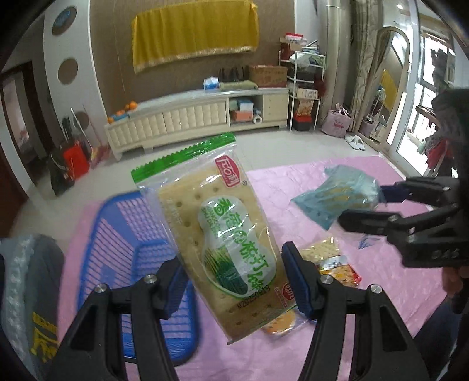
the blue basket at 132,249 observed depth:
12 inches.
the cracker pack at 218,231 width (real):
2 inches.
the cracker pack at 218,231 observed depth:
4 inches.
